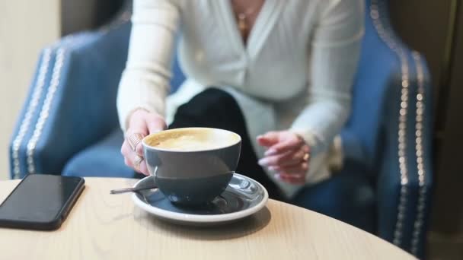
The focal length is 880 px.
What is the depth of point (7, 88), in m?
2.091
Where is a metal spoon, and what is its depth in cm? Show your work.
Position in the image: (131, 189)
Edges: (110, 191), (157, 186)
Apparent size = √((157 - 110)² + (191 - 186)²) = 47 px
Physical size ≈ 5.9 cm
Distance from the camera = focal length × physical size / apparent size = 880 × 5.9 / 47 = 110.5 cm
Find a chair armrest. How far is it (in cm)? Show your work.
Position in the image: (69, 100)
Edges: (22, 176), (126, 15)
Apparent size = √((126 - 22)² + (176 - 15)²) = 192 px
Physical size ≈ 36.9 cm
Distance from the camera = focal length × physical size / apparent size = 880 × 36.9 / 192 = 169.1 cm
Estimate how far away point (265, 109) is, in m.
1.642
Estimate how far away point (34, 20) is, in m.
2.055
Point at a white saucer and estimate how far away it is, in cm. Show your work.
Position in the image: (211, 213)
Edges: (139, 207), (267, 199)
Apparent size = √((267 - 139)² + (207 - 199)²) = 128 px
Physical size ≈ 15.4 cm
Distance from the camera = focal length × physical size / apparent size = 880 × 15.4 / 128 = 105.9 cm
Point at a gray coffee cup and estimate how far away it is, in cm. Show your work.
Position in the image: (192, 163)
Edges: (147, 166), (238, 160)
Apparent size = √((238 - 147)² + (166 - 160)²) = 91 px
Physical size ≈ 10.7 cm
Distance from the camera = focal length × physical size / apparent size = 880 × 10.7 / 91 = 103.5 cm
